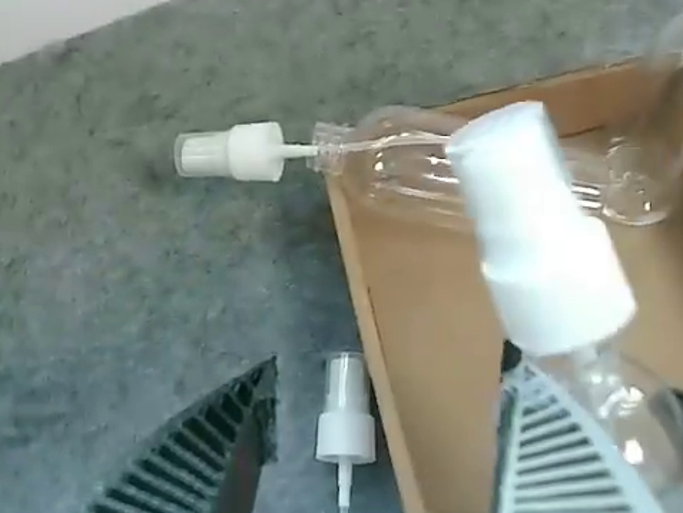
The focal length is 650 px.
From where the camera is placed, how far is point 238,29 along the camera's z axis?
33.4 centimetres

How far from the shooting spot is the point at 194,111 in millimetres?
319

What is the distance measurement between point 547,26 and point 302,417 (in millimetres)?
214

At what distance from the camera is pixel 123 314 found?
0.932 ft

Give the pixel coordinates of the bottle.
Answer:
[612,416]

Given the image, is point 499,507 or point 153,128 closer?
point 499,507

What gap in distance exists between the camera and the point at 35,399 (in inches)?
10.77

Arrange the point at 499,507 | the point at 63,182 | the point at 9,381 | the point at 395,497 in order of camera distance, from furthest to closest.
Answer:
the point at 63,182
the point at 9,381
the point at 395,497
the point at 499,507

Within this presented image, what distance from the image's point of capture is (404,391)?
26.0 cm

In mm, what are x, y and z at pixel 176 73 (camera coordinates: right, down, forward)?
(-84, -93, 329)

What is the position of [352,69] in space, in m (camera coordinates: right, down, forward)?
(0.005, -0.090, 0.319)

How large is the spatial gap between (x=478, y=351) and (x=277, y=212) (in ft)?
0.353

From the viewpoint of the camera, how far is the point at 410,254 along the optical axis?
281 millimetres

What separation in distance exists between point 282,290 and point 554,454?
19.4cm

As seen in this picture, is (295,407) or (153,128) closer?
(295,407)

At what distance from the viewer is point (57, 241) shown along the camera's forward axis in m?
0.300

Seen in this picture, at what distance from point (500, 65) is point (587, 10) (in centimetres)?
4.9

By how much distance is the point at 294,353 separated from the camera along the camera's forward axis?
10.67 inches
